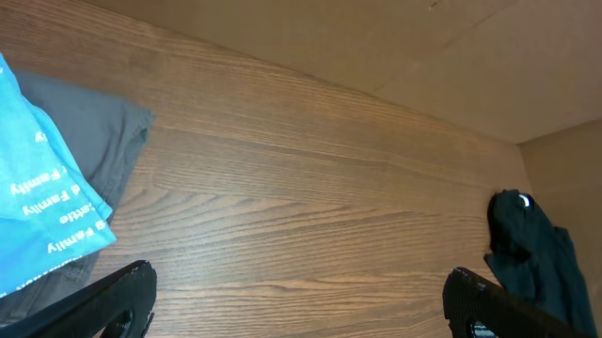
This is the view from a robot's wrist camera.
Question: how far till the fingertips are even with the blue cloth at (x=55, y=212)
Answer: 154 mm

Question: Please say if the blue cloth is on the left or right of the tool.
Answer: left

